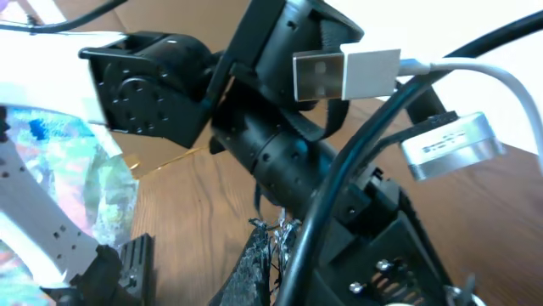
Question: What depth does the camera see the white plug located at 347,72 at? Tell me briefly.
Answer: 124mm, roughly.

Question: How far from the camera would you say the point at 91,79 is? Tell me briefly.
Answer: It's roughly 168mm from the lens.

Question: From where this photo was taken, how far away is the point at 50,87? Tell me briefly.
Answer: Estimated at 176mm.

Question: Guess how far the point at 170,39 is from the lens. Tell me briefly.
Answer: It's about 197mm away.

